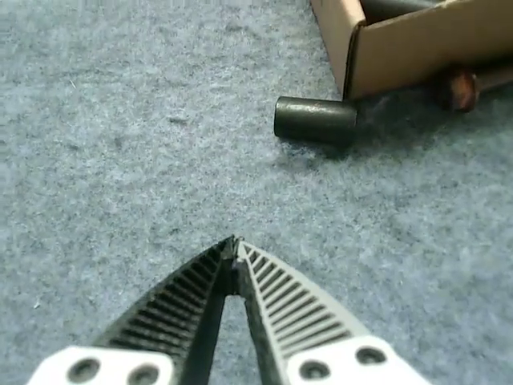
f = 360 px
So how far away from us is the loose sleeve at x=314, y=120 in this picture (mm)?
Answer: 151
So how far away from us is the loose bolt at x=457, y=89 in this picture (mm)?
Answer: 144
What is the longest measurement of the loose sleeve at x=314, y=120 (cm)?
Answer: 3
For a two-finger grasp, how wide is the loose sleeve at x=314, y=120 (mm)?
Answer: 17
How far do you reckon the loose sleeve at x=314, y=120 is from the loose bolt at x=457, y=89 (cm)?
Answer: 6
